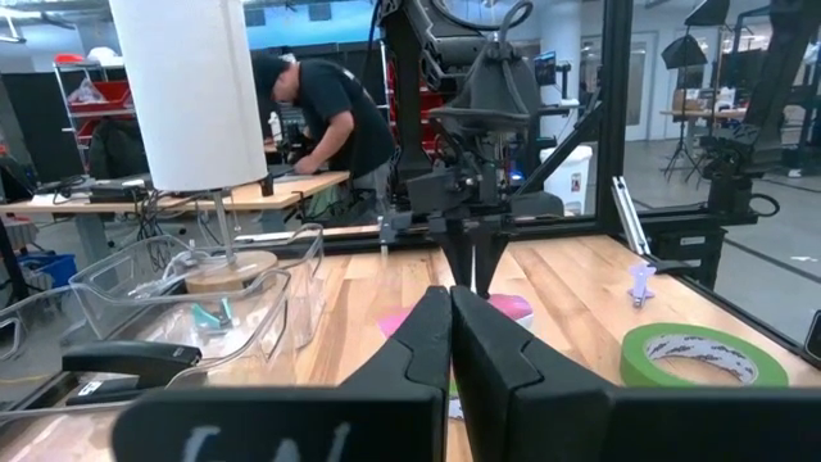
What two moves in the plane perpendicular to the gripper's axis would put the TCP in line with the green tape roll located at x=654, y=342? 22.3 cm to the right / 17.8 cm down
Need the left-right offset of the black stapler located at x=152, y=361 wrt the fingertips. 27.0 cm to the left
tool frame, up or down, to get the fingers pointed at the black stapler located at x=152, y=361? down
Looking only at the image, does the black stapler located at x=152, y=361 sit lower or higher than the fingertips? lower
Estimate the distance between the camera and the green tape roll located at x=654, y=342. around 40.0 cm
